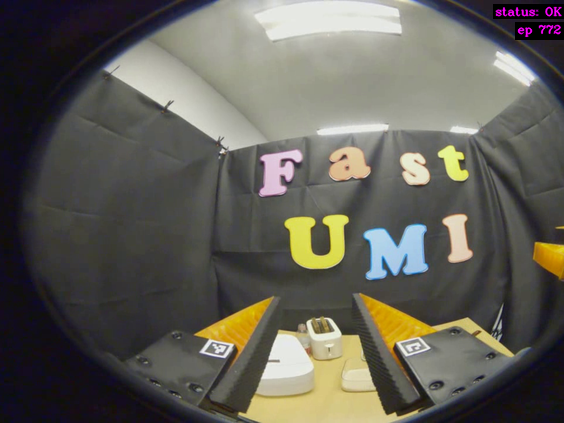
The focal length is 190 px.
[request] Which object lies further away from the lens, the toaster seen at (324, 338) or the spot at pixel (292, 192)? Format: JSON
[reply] {"value": "spot at pixel (292, 192)"}
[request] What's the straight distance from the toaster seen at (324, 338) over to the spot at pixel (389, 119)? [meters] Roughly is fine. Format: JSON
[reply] {"value_m": 3.32}
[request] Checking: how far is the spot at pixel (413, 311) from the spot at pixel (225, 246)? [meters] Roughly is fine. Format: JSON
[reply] {"value_m": 1.28}
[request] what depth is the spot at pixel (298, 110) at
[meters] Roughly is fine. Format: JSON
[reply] {"value_m": 2.55}
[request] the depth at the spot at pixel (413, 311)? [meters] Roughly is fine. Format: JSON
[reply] {"value_m": 0.73}
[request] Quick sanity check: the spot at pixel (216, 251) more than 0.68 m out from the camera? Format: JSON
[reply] {"value": true}
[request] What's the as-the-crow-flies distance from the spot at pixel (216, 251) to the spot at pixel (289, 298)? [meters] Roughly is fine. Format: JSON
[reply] {"value_m": 0.61}
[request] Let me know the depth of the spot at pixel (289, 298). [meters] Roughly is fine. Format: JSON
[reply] {"value_m": 1.00}
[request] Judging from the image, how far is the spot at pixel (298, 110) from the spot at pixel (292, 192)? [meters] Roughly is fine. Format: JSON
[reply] {"value_m": 2.17}
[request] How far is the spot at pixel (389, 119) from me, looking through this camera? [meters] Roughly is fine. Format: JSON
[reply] {"value_m": 2.36}
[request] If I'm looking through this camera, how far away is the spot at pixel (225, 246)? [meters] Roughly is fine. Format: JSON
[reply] {"value_m": 1.22}
